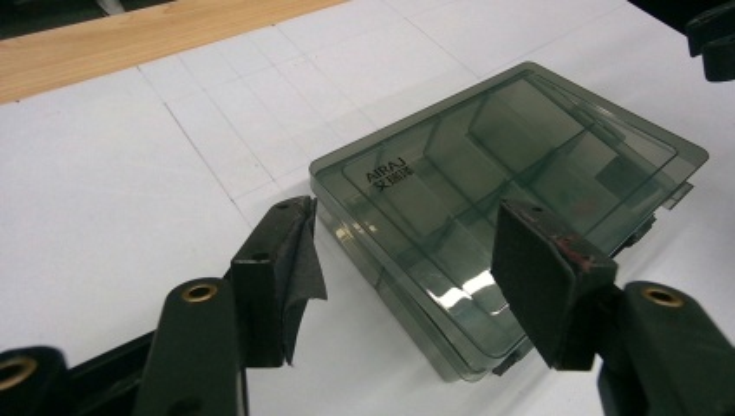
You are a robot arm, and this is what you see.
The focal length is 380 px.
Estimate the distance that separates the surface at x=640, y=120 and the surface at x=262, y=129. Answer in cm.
The distance is about 25.5 cm.
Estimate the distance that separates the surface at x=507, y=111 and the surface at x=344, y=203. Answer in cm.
The distance is about 14.2 cm.
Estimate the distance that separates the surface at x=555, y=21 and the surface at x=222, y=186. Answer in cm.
The distance is about 39.0 cm.
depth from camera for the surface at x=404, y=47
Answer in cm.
Maybe 34.8 cm.
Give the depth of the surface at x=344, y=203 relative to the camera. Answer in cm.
The camera is 19.2 cm from the surface at x=344, y=203.
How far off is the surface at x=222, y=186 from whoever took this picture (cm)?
The camera is 24.4 cm from the surface at x=222, y=186.
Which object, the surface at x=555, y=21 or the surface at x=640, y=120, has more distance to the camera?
The surface at x=555, y=21 is the farther one.
